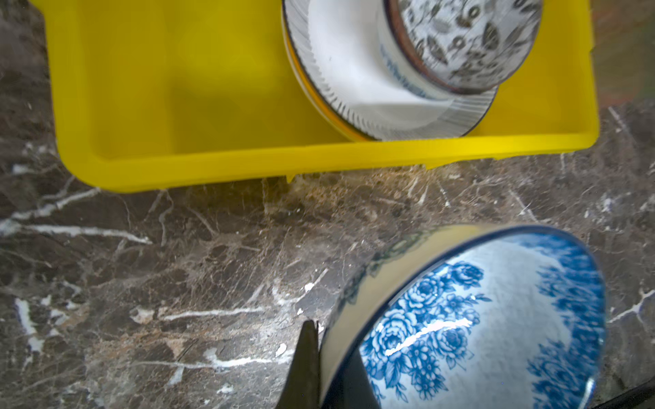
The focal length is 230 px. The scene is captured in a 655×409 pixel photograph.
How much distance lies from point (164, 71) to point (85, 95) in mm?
108

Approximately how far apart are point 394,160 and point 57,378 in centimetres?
28.7

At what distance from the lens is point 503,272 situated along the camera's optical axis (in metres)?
0.11

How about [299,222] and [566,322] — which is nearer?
[566,322]

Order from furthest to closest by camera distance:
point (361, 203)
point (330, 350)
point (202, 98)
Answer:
point (361, 203) > point (202, 98) > point (330, 350)

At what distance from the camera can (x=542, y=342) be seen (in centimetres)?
10.4

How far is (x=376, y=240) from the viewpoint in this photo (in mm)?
244

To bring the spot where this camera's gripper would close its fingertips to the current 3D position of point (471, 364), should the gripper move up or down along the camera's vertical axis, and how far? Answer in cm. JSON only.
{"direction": "down", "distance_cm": 2.7}

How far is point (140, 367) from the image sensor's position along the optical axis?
0.610 feet

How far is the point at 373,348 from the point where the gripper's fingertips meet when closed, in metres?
0.04

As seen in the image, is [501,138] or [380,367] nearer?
[380,367]

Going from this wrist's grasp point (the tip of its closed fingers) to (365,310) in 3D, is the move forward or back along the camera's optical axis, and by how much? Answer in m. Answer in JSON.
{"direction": "back", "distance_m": 0.030}

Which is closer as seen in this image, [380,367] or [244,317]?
[380,367]

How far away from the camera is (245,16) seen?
8.26 inches

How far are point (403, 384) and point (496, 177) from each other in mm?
273

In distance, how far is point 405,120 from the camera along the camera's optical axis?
21.3 centimetres

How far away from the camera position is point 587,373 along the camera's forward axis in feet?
0.31

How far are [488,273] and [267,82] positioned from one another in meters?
0.22

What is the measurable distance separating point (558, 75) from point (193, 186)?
0.34 metres

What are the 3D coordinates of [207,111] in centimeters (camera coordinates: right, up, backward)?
(-10.2, 7.6, -20.0)

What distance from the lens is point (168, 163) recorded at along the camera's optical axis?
0.360 ft

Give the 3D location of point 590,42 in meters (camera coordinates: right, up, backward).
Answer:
(0.224, 0.128, -0.194)

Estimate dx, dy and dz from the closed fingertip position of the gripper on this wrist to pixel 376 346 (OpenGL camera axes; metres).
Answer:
(0.027, -0.017, -0.024)

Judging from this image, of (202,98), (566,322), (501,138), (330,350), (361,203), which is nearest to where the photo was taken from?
(330,350)

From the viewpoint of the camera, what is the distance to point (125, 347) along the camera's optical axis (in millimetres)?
184

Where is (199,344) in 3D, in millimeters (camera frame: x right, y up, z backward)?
(-108, -113, -198)

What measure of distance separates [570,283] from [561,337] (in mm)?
26
